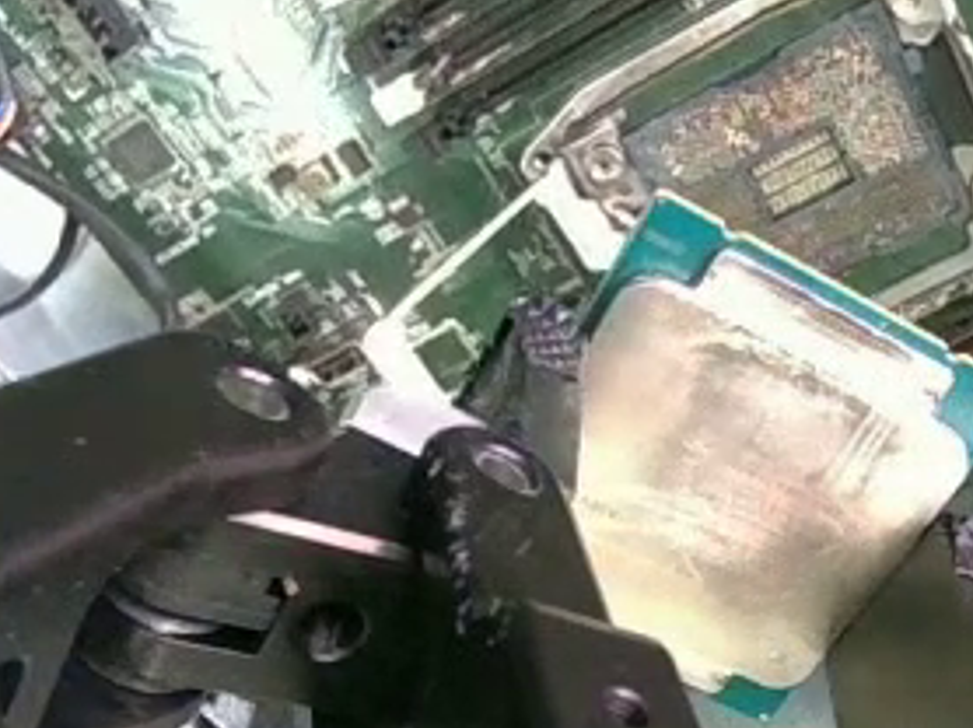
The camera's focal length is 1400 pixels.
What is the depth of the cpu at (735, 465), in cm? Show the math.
Actual size ≈ 3.9 cm
Edges: (575, 374), (897, 558)
Size in pixels = √((897 − 575)² + (558 − 374)²) = 371 px
Depth = focal length × actual size / size in pixels = 1400 × 3.9 / 371 = 14.7 cm
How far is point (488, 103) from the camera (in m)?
0.284
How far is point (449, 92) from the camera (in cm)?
28.1
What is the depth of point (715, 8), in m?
0.275
